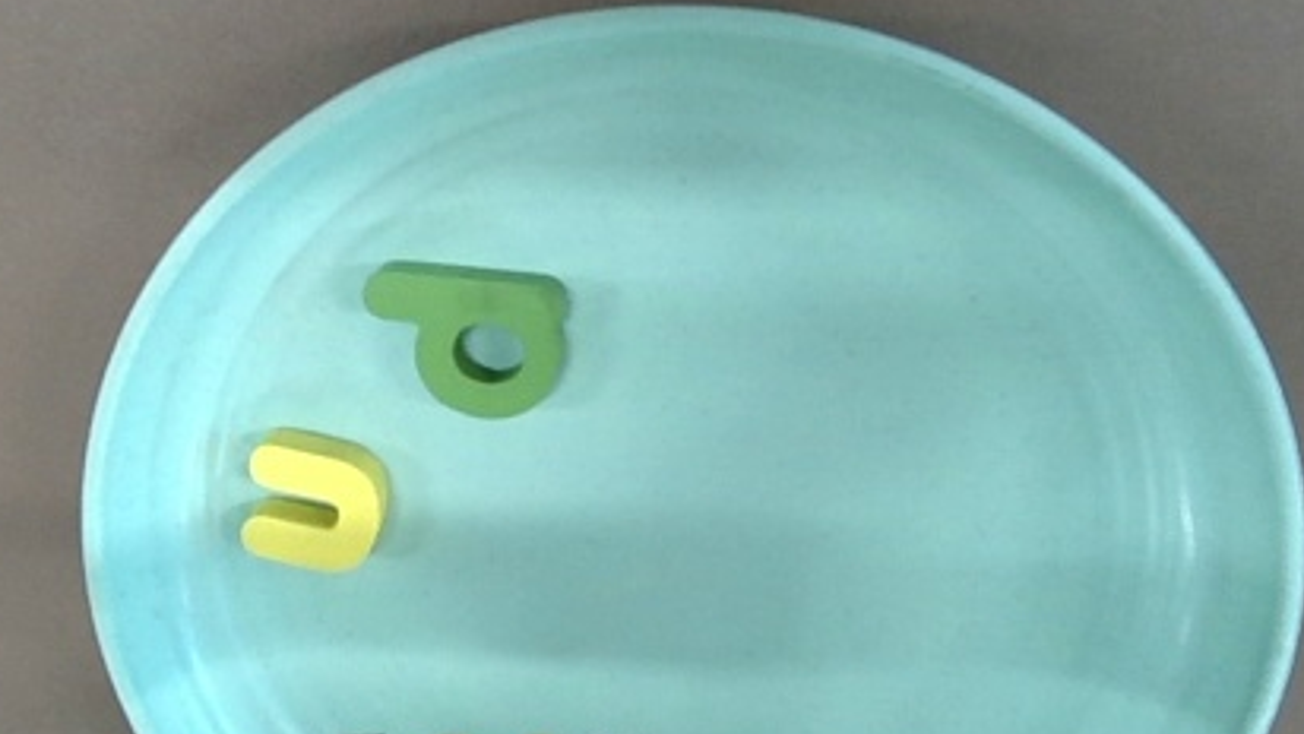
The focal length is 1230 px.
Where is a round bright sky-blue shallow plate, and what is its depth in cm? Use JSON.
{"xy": [894, 517], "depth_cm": 21.6}
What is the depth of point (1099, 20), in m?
0.184
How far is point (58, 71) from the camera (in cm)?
20.3
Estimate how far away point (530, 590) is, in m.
0.230
